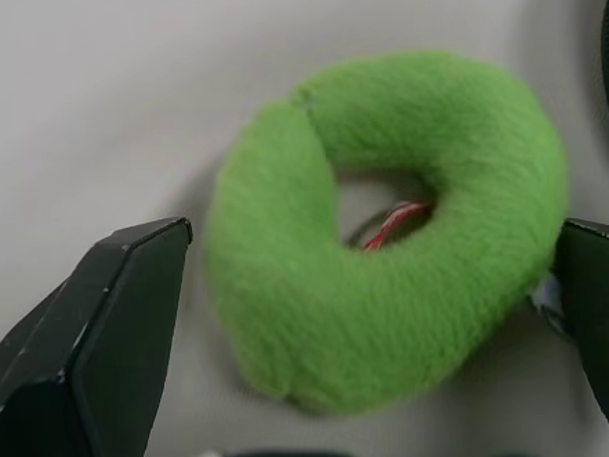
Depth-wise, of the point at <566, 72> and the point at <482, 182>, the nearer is the point at <482, 182>.
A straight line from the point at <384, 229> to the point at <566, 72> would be 60 mm long.
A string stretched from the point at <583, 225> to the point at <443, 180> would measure 24 mm.
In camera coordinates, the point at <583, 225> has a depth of 85 mm.
